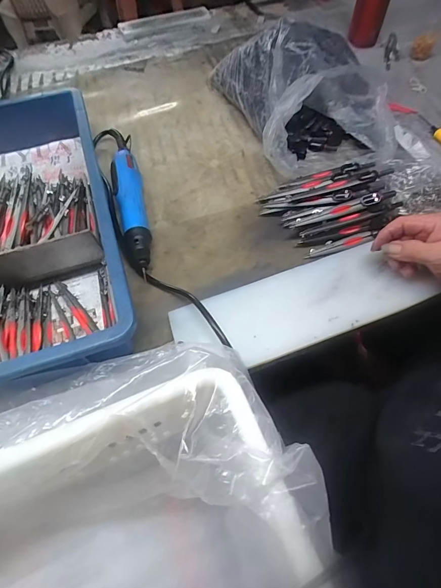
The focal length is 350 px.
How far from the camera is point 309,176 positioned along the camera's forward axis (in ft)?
1.60

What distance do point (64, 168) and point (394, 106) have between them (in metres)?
0.56

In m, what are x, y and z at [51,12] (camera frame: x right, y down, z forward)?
(-0.703, -1.167, 1.467)

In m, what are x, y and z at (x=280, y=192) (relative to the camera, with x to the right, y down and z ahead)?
(0.082, -0.139, 0.484)

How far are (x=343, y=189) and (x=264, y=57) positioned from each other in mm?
284

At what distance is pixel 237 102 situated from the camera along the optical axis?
600 mm

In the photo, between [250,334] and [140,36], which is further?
[140,36]

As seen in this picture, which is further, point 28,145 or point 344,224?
point 28,145

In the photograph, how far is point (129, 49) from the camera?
0.76 m

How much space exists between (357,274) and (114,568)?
37.8 centimetres

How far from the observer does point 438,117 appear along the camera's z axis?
580 mm

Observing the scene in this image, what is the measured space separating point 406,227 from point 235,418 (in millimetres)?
279

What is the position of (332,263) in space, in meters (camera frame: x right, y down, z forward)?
(0.135, -0.037, 0.427)

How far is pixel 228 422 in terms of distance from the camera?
0.25m

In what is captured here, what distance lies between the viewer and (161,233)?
48.0cm

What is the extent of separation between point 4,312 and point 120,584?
0.930 feet

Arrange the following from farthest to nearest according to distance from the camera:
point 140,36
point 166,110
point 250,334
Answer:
1. point 140,36
2. point 166,110
3. point 250,334

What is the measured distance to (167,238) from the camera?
1.558 ft

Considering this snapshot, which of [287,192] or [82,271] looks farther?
[287,192]

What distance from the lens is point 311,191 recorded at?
18.21 inches

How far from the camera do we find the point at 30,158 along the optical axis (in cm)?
55.9

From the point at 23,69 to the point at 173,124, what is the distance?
0.36m

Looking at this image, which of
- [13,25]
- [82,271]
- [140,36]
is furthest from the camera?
[13,25]
